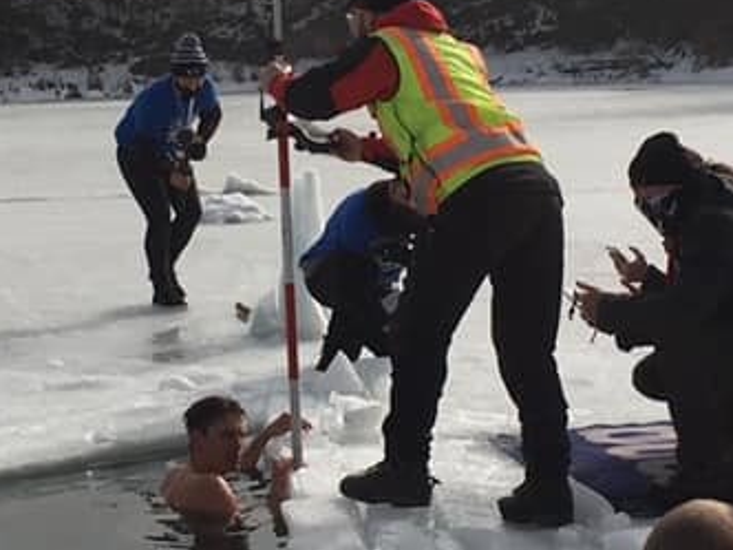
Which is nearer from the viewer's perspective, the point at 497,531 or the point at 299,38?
the point at 497,531

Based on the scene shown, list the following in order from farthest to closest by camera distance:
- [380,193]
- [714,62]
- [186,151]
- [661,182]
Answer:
1. [714,62]
2. [186,151]
3. [380,193]
4. [661,182]

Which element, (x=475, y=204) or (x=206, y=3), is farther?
(x=206, y=3)

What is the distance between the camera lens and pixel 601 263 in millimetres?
10364

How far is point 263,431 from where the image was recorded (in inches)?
233

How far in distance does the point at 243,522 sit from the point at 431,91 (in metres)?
1.59

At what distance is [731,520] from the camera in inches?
81.4

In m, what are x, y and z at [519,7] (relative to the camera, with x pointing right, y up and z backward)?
(3.83, 6.69, -41.58)

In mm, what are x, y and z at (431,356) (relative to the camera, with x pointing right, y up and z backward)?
(189, -239, -4907)

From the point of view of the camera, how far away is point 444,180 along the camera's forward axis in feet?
15.8

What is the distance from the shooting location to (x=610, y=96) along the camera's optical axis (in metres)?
30.2

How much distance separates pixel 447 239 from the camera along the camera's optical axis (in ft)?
15.8

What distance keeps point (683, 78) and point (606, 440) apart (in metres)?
32.3

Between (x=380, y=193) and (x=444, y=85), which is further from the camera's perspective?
(x=380, y=193)

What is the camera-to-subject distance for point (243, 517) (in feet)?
18.0

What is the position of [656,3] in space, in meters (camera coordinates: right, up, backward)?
(7.01, 6.59, -40.44)

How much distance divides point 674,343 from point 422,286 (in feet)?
2.40

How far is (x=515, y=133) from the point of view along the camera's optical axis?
485 cm

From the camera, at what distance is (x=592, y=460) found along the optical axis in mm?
5573

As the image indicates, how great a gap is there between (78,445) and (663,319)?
245 centimetres

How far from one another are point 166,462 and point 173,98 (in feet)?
11.5

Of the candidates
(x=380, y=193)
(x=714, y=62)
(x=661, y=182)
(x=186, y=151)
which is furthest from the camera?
(x=714, y=62)

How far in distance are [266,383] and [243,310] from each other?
1455 millimetres
